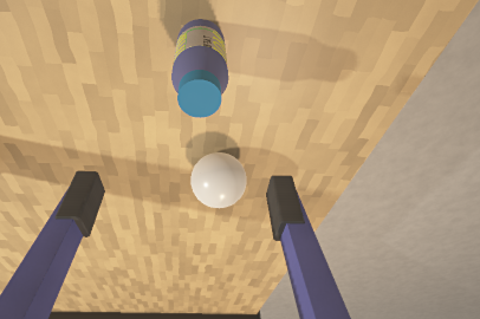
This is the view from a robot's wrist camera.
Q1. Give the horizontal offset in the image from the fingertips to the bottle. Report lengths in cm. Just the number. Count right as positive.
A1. 0.5

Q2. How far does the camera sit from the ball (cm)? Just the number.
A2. 30.0

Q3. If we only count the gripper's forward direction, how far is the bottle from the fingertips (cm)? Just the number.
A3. 9.0

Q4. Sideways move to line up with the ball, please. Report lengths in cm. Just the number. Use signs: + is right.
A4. 2.2

